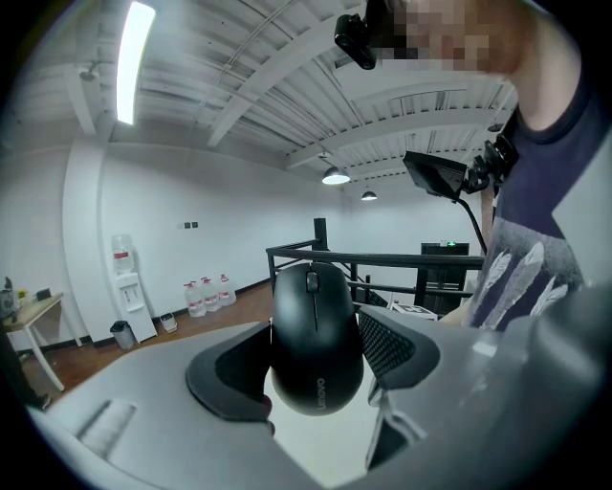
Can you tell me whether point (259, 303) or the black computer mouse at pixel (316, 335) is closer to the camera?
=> The black computer mouse at pixel (316, 335).
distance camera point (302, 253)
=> The camera is 1.31 m from point (302, 253).
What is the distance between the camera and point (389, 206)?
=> Point (389, 206) sits about 4.14 m away.
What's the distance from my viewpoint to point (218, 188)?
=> Roughly 2.14 m.
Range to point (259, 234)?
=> Close to 2.77 m.
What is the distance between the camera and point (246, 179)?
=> 2.55 m, roughly.
